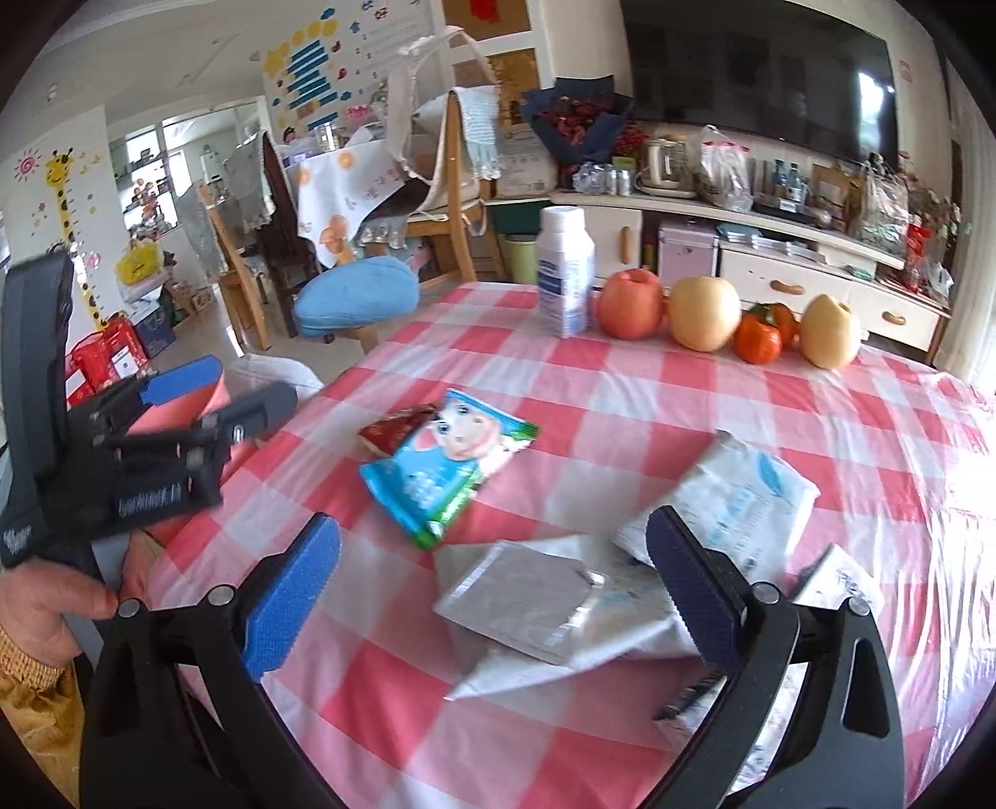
How wide do my fingers need to spread to hold the milk bottle located at (565, 274)? -> 2.3 inches.
How far from the white pack located at (735, 492) is the milk bottle located at (565, 274)? -> 10.0 inches.
For the silver pouch located at (517, 598) and the white pack located at (735, 492), which is farther from the camera? -> The white pack.
Report the depth value at the milk bottle located at (565, 274). -> 14.0 inches.
